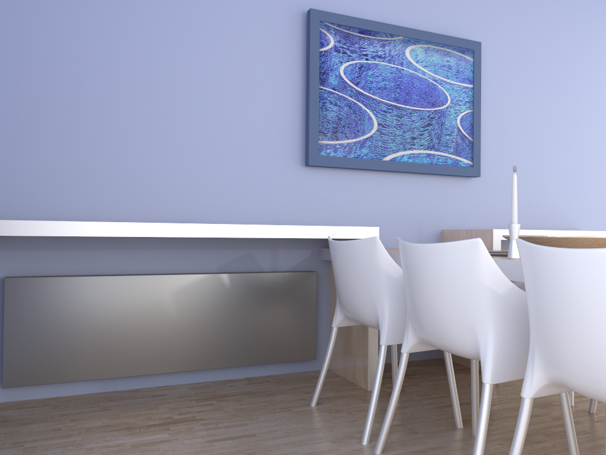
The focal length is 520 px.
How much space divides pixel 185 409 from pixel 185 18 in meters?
1.98

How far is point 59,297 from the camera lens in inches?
97.4

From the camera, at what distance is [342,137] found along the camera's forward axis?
10.1 feet

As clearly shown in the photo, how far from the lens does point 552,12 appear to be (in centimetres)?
387

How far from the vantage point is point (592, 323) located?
1.17 metres

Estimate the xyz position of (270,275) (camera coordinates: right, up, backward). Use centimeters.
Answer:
(-18, -27, -289)

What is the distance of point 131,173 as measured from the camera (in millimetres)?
2682

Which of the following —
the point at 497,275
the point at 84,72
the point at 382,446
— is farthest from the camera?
the point at 84,72

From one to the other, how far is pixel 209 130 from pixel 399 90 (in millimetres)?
1218

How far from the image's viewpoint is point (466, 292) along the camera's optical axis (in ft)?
5.21

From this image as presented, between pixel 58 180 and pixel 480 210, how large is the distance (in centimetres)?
261

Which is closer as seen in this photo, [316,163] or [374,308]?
[374,308]

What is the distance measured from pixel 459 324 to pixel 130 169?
1.83m

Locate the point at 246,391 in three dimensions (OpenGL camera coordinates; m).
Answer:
(-0.29, -0.83, -2.65)

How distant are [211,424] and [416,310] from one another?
1017 mm

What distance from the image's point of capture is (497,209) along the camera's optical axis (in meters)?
3.64

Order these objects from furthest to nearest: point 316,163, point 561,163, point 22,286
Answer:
point 561,163, point 316,163, point 22,286

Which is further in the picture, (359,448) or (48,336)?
(48,336)

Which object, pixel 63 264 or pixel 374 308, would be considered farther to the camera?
pixel 63 264

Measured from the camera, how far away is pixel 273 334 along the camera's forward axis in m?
2.90

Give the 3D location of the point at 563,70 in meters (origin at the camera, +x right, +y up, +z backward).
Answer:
(1.94, 1.17, -3.91)

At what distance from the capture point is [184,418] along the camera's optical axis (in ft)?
7.41

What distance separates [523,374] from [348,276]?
815 millimetres
